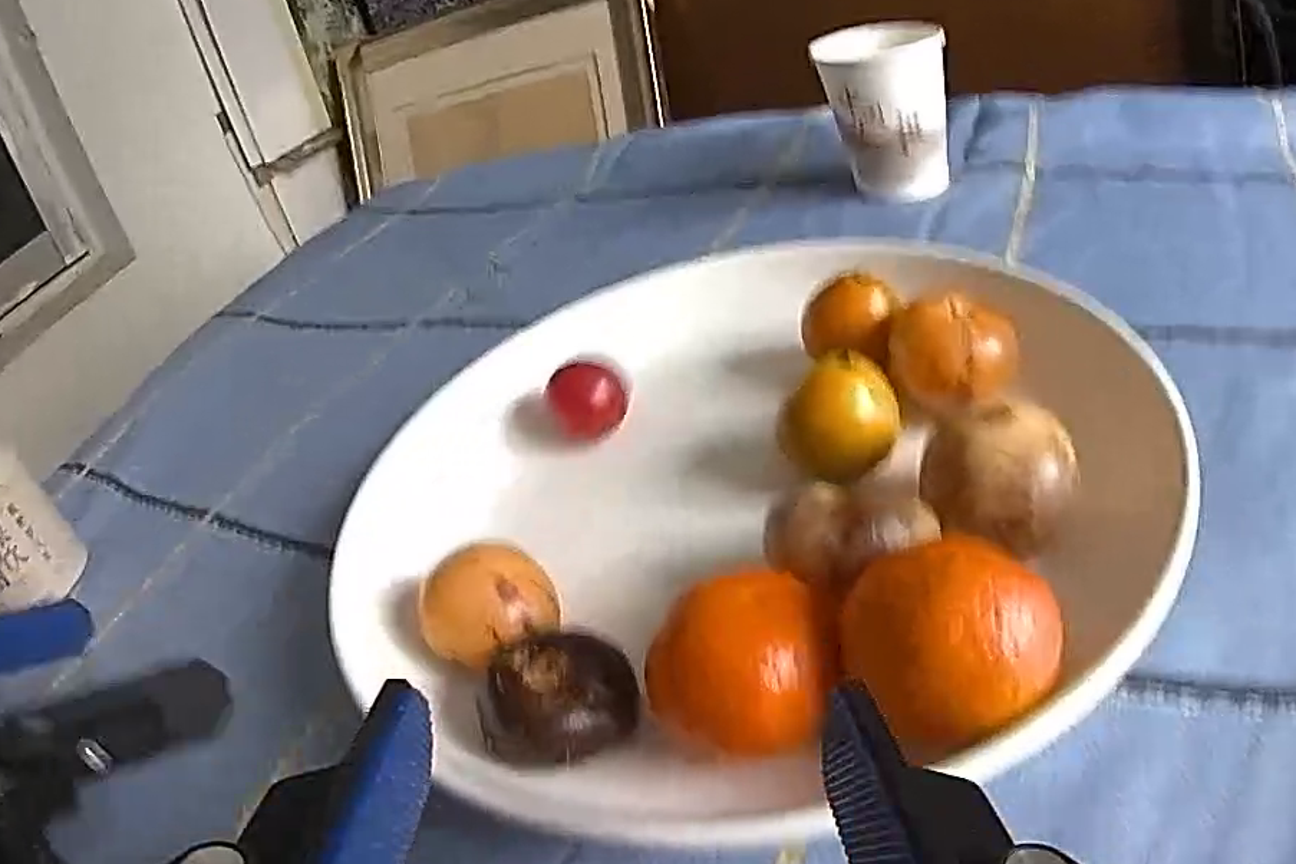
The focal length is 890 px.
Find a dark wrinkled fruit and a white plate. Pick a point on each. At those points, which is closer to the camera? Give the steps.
Dark wrinkled fruit: at (556, 691), depth ≈ 20.6 cm
White plate: at (627, 515), depth ≈ 29.4 cm
Comparison: 20.6 < 29.4
Closer: dark wrinkled fruit
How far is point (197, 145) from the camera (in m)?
1.36
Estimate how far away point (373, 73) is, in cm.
147.1
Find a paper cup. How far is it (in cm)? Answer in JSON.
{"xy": [883, 69], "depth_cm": 39.9}
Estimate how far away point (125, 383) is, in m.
1.31
